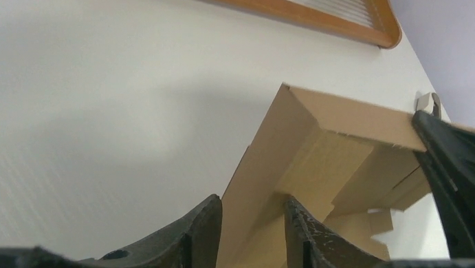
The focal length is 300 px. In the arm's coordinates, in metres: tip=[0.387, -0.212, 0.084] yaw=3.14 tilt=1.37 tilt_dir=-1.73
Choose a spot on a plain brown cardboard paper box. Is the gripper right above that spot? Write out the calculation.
Plain brown cardboard paper box: pixel (328, 155)
Where the gripper would land: (188, 229)
Error right in the picture ~ 0.021 m
Error up in the picture ~ 0.018 m
Picture right, in the arm's axes = (cos(yaw), sin(yaw)) = (cos(3.14), sin(3.14)) = (-1.000, 0.002)
Picture up, in the arm's axes = (-sin(yaw), cos(yaw)) = (-0.002, -1.000)
Move = error right * picture right + error up * picture up = 0.021 * (-1.000, 0.002) + 0.018 * (-0.002, -1.000) = (-0.021, -0.018) m
New position = tip + move = (0.387, -0.212) + (-0.021, -0.018) = (0.366, -0.230) m
Length of the move = sqrt((-0.021)**2 + (-0.018)**2) = 0.028 m
Lined up (within 0.02 m)? 0.028 >= 0.02, so no
